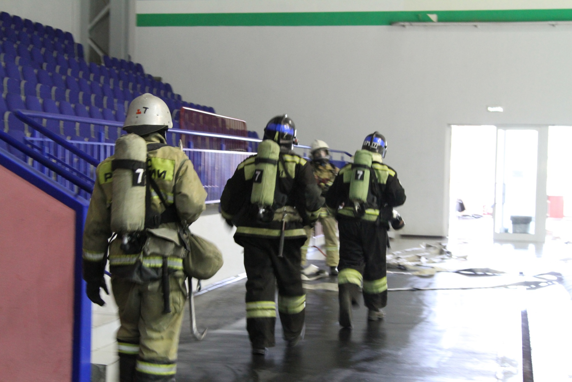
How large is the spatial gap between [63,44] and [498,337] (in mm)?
9938

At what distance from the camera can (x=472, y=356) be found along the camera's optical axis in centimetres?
407

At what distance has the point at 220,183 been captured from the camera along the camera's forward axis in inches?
278

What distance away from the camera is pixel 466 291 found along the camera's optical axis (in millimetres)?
6465

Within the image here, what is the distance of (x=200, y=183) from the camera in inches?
112

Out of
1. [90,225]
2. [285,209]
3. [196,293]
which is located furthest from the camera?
[196,293]

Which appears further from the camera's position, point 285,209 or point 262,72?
point 262,72

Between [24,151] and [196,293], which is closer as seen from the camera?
[24,151]

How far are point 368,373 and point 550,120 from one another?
10.2m

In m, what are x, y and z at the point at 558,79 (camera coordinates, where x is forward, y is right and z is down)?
(11.93, 5.93, -2.42)

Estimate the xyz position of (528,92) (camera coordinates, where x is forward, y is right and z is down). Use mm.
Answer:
(12070, 5331, -2167)

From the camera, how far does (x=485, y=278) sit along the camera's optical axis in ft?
24.2

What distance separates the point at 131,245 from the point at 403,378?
6.58ft

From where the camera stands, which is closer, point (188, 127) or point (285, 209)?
point (285, 209)

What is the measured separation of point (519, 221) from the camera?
12.4 meters

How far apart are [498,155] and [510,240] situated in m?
1.94

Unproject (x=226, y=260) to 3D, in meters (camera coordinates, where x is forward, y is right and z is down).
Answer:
(6.87, -0.74, 0.87)

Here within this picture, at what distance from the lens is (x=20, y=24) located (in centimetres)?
1034

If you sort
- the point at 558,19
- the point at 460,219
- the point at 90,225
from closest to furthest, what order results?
the point at 90,225 < the point at 558,19 < the point at 460,219

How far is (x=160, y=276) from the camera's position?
106 inches

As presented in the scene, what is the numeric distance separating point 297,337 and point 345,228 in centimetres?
113

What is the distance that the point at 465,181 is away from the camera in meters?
20.5

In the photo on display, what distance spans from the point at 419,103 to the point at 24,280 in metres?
11.0
